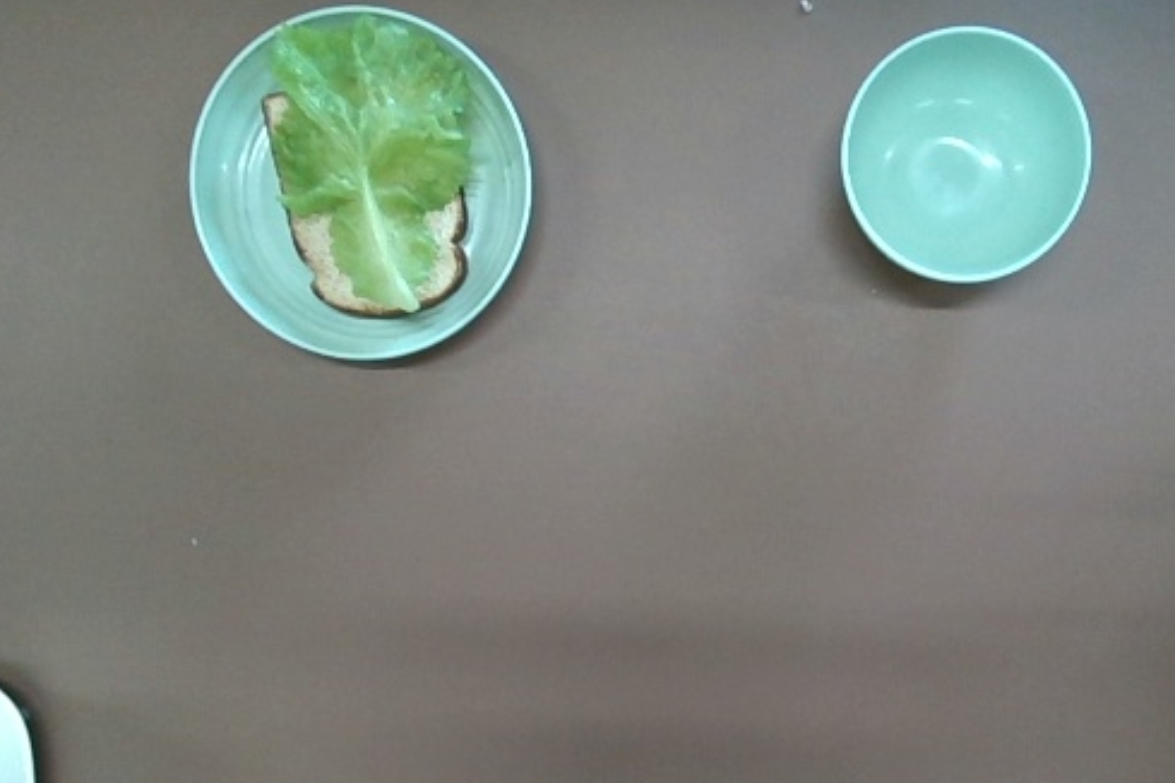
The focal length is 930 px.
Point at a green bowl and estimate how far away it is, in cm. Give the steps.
Position in the image: (967, 152)
Endpoints: (839, 156), (1092, 156)
Apparent size = 1092 − 839 = 253 px
Actual size ≈ 13.9 cm
Distance from the camera = focal length × actual size ÷ apparent size = 930 × 13.9 ÷ 253 = 51.1 cm
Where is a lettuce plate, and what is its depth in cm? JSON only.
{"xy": [361, 181], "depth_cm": 52.5}
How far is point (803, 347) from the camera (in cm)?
56.0
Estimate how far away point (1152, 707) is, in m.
0.574
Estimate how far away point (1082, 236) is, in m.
0.550
